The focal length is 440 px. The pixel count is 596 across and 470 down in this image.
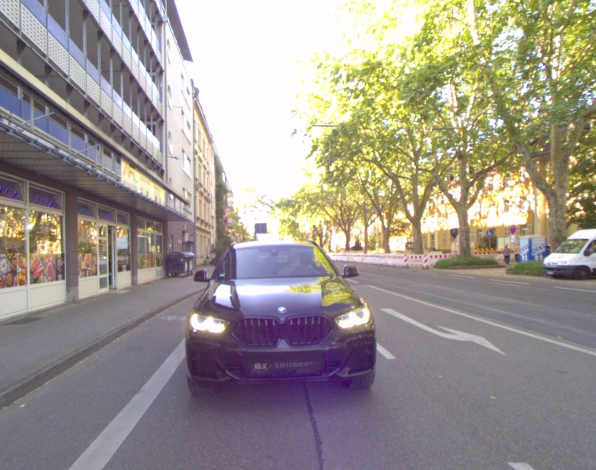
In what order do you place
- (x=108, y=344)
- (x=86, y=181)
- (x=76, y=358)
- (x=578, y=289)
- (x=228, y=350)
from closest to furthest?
(x=228, y=350) < (x=76, y=358) < (x=108, y=344) < (x=86, y=181) < (x=578, y=289)

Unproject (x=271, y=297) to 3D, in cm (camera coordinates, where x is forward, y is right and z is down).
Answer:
(507, -32, 73)

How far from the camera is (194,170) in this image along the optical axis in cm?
3634

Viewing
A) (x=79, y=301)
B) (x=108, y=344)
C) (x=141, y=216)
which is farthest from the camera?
(x=141, y=216)

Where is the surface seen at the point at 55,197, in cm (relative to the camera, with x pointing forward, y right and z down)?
(1148, -645, -100)

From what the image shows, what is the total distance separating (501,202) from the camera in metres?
51.4

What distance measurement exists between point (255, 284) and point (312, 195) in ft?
225

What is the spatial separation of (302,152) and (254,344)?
2947 inches

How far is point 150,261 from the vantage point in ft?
68.8

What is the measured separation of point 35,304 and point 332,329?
8.59m

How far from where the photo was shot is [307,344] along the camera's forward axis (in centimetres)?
426

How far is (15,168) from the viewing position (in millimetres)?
8606

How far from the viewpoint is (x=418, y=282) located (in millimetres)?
20823

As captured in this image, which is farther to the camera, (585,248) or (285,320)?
(585,248)

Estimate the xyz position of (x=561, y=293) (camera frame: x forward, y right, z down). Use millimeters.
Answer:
(15172, 8689, 1984)

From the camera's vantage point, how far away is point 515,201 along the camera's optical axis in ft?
160

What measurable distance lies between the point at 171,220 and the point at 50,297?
42.3 feet

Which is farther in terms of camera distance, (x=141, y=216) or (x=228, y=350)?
(x=141, y=216)

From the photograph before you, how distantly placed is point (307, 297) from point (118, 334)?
16.6ft

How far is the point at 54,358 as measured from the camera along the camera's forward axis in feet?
20.9

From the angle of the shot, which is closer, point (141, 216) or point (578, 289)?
point (578, 289)

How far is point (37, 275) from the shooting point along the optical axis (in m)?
10.00

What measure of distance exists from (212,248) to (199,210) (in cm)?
1143
